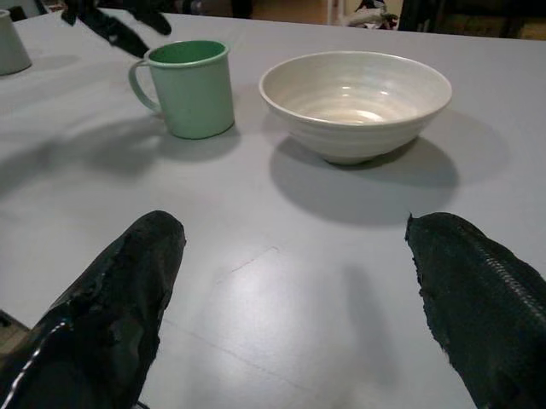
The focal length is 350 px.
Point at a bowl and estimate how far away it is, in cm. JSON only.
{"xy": [351, 106], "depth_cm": 35.1}
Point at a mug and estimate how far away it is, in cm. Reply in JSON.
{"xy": [190, 70], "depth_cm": 32.4}
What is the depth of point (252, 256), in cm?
24.3
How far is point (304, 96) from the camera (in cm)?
35.6
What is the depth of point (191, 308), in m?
0.215
